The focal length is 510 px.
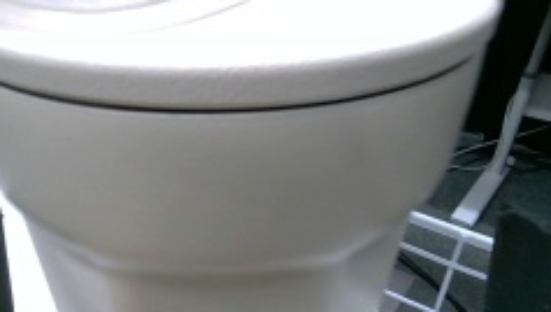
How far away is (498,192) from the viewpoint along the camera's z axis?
5.701ft

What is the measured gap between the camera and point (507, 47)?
175.1 cm

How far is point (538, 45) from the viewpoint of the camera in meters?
1.546

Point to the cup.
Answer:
(222, 208)

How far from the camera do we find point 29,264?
214mm

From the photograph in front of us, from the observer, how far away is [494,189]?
172.6 cm
